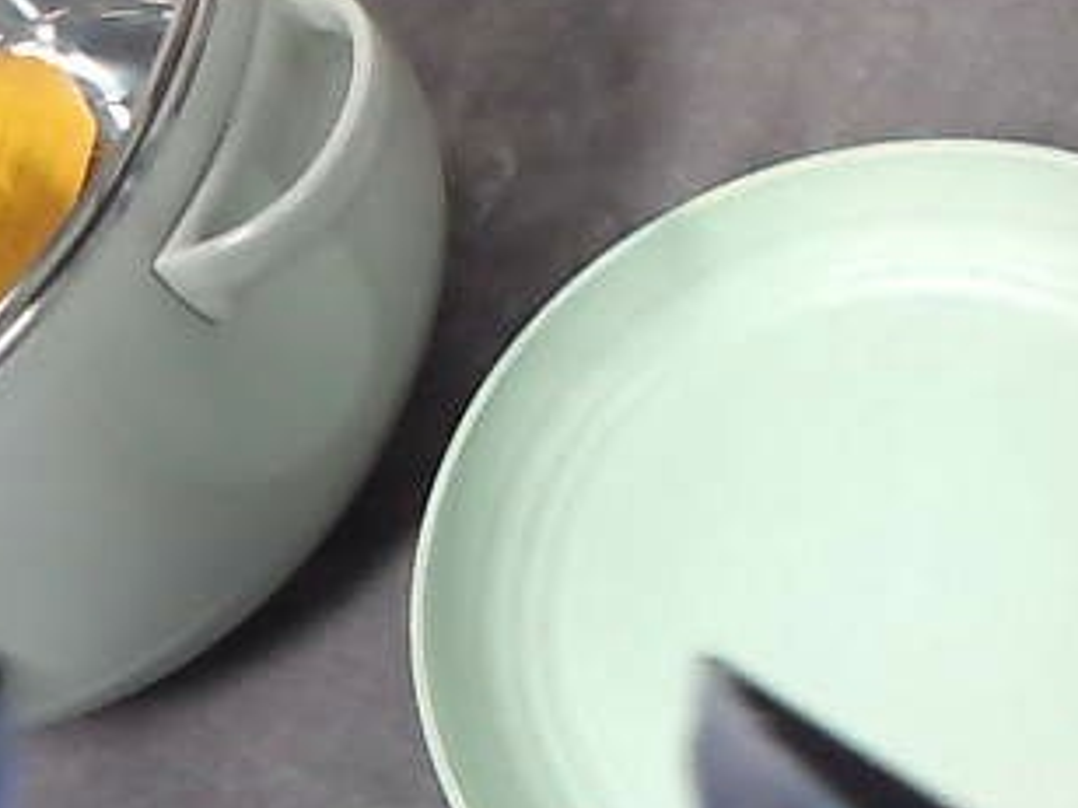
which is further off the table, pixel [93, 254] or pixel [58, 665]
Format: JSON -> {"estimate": "pixel [93, 254]"}
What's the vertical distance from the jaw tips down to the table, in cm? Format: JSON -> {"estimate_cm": 22.1}
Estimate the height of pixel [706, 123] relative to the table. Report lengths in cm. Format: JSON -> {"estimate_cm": 0.0}
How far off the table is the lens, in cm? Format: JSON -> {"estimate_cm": 33.6}
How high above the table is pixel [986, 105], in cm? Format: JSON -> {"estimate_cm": 0.0}
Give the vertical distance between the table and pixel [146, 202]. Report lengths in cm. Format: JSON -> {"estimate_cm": 12.7}
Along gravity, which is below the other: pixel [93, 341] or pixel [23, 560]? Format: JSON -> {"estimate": "pixel [23, 560]"}
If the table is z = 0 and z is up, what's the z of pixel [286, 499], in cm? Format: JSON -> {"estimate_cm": 4.3}
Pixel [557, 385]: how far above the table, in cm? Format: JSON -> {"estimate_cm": 1.7}
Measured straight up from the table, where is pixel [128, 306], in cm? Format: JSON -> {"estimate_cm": 11.8}
